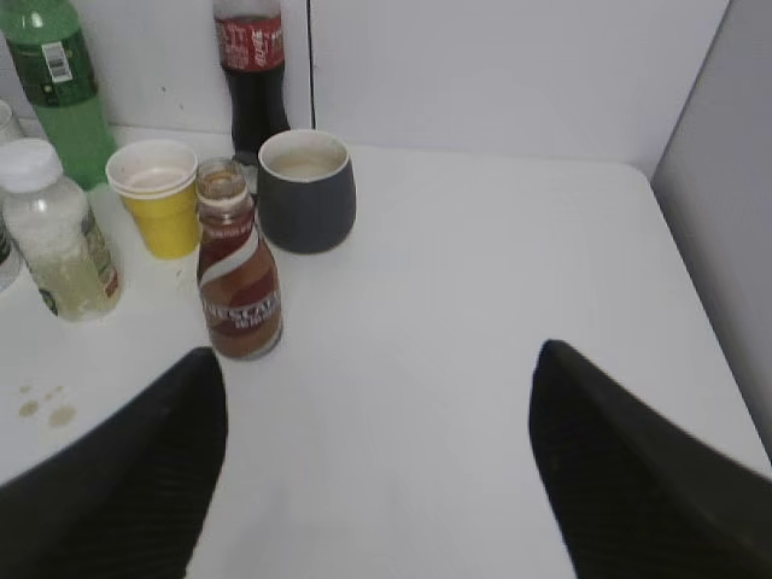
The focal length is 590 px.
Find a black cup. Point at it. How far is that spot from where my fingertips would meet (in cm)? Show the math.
Where the fingertips would meet: pixel (383, 391), depth ≈ 12.1 cm
Black cup: pixel (306, 189), depth ≈ 48.0 cm
Forward = object depth − fingertip depth = 48.0 − 12.1 = 35.9 cm
Right of the fingertips ≈ -6.5 cm
Down from the fingertips ≈ -8.8 cm
Total distance = √(forward² + right² + down²) = √(35.9² + (-6.5)² + (-8.8)²) = 37.5 cm
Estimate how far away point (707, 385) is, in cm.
45.8
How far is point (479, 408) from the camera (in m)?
0.43
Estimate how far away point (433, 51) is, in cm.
58.5
